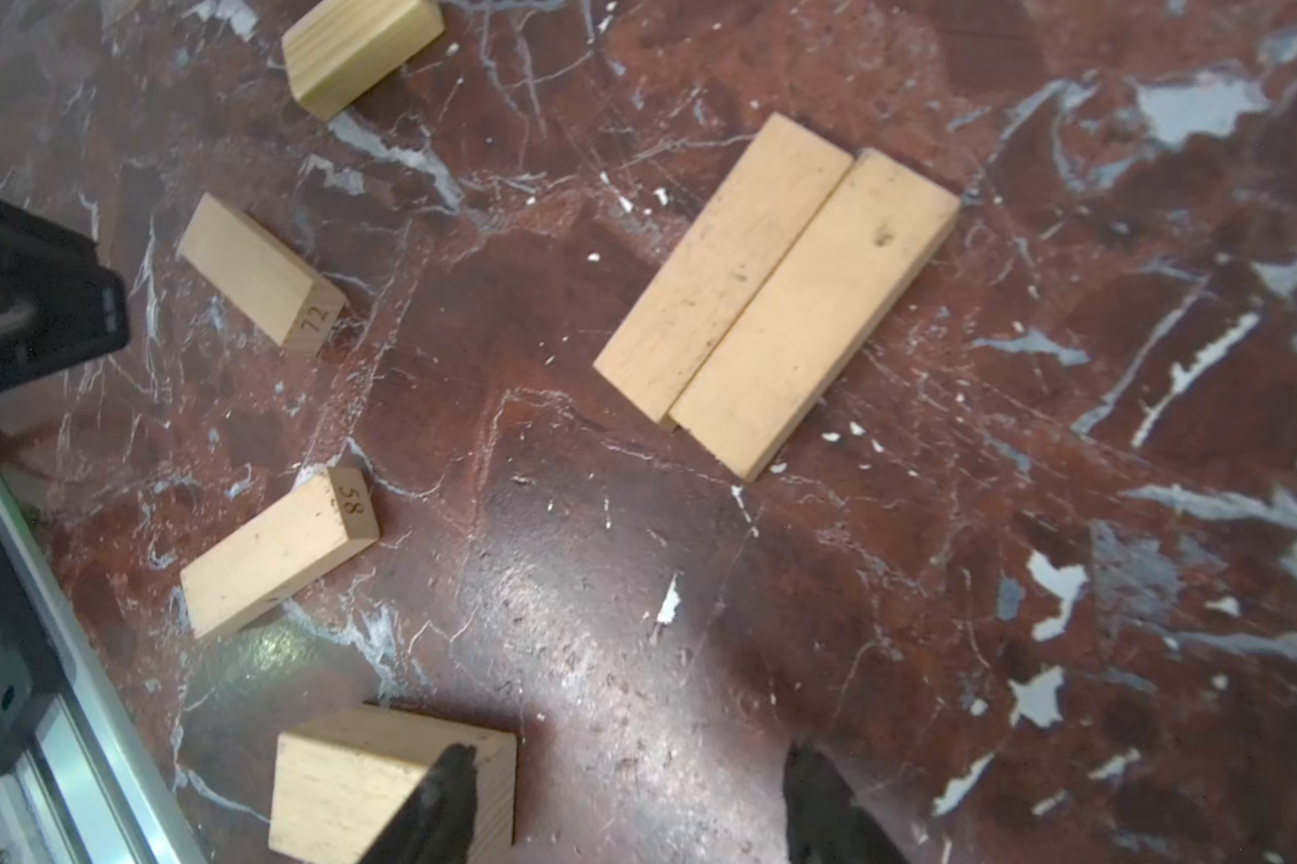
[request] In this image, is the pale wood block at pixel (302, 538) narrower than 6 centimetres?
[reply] yes
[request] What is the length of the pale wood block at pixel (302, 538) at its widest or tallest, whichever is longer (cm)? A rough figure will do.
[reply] 8
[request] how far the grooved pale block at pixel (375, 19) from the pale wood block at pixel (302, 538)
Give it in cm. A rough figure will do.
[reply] 17
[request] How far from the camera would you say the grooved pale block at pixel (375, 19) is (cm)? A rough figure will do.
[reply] 20
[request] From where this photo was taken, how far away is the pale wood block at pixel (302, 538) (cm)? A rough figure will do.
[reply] 19
